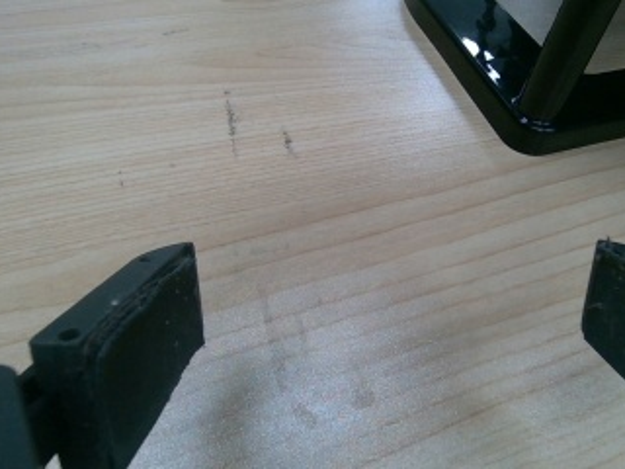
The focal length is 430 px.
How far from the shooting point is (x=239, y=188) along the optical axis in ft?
0.524

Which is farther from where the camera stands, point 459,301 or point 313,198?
point 313,198

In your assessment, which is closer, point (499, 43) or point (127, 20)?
point (499, 43)

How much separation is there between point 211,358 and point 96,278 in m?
0.048

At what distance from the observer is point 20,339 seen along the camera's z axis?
129 millimetres

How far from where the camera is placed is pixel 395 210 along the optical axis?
151mm

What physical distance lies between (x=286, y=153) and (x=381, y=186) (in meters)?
0.041

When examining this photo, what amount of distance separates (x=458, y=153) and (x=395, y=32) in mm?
90

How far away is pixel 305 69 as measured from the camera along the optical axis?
0.201 m

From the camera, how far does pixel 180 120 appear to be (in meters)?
0.182

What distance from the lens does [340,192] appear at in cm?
15.7

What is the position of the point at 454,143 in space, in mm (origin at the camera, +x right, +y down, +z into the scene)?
(58, -37, 170)

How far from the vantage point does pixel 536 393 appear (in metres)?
0.113

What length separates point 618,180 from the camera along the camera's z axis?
0.511ft

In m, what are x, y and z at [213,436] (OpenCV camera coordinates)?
(-0.025, 0.052, 0.112)

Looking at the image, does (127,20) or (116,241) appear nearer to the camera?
(116,241)

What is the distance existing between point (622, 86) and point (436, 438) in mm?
164

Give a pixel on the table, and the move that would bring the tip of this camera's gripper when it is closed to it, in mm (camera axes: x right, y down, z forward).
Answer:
[323,176], offset (-14, -29, 49)
